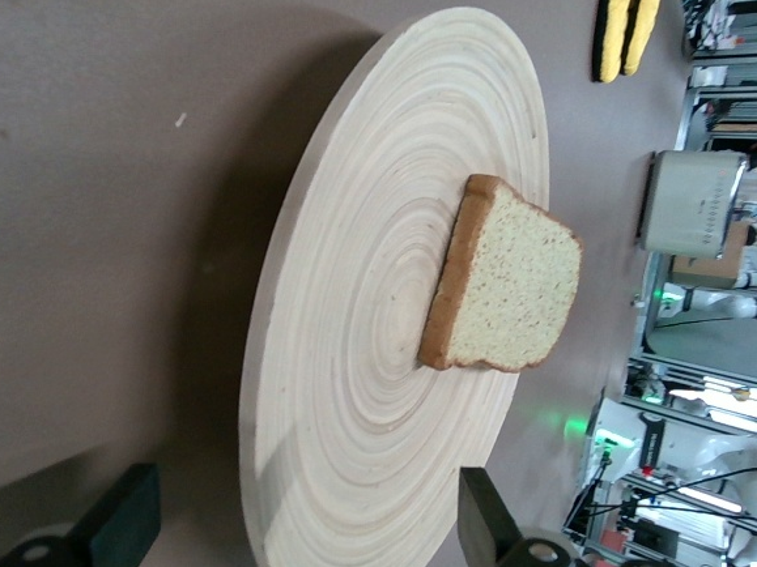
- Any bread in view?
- Yes
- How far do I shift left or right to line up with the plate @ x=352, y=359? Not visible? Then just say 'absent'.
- Right: 1.5 cm
